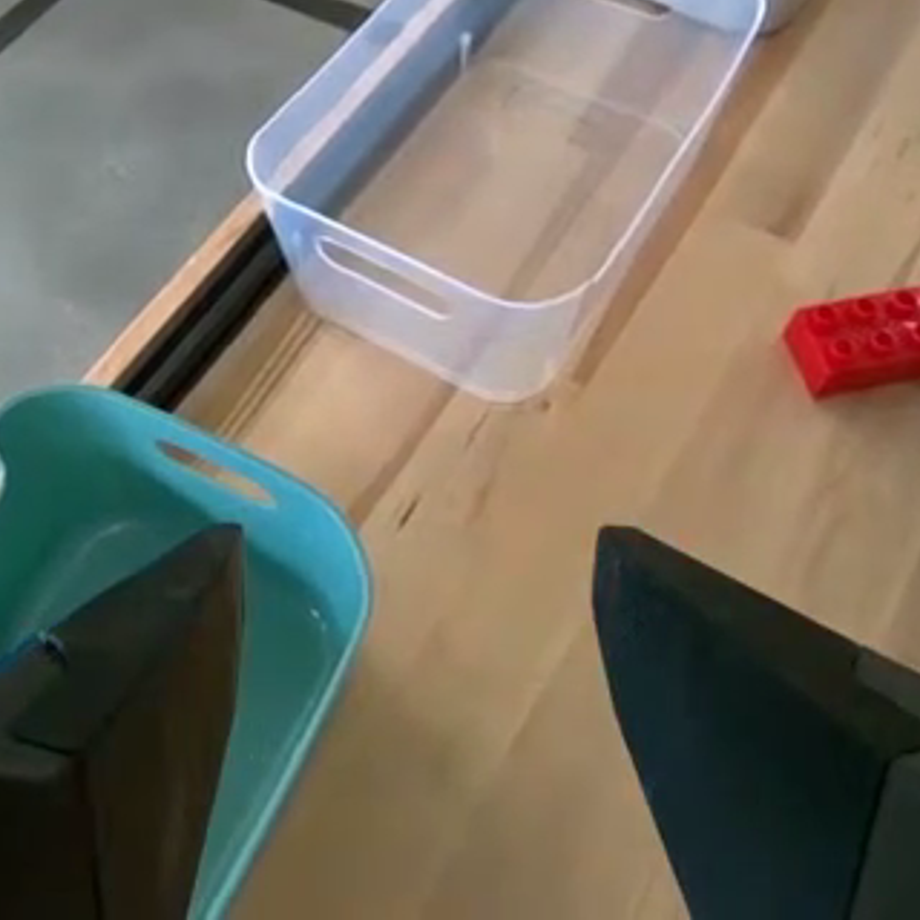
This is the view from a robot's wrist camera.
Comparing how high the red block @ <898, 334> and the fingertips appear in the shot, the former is higher.
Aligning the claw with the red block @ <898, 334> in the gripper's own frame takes 0.203 m right and 0.040 m down.
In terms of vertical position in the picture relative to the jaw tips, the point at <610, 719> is further down.
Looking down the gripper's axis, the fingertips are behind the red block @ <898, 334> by 0.255 m.
